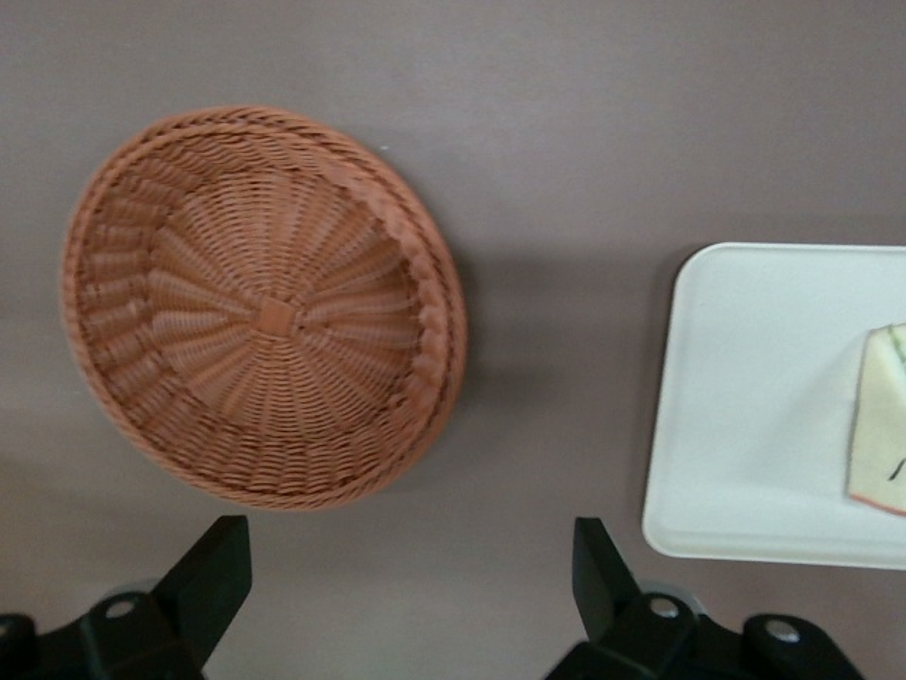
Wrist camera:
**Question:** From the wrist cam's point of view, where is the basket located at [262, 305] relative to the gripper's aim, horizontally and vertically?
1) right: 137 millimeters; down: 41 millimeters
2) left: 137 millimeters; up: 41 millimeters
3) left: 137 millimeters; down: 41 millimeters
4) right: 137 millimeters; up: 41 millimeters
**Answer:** 2) left: 137 millimeters; up: 41 millimeters

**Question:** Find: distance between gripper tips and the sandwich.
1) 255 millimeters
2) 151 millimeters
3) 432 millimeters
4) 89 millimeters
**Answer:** 3) 432 millimeters

